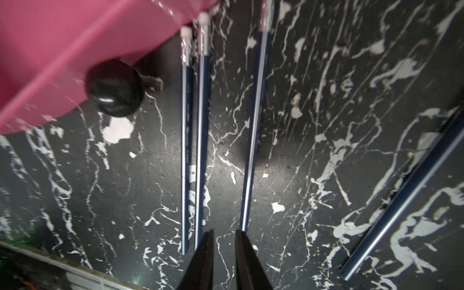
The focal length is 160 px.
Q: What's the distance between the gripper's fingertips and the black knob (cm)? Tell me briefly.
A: Right now, the black knob is 10.4 centimetres from the gripper tips.
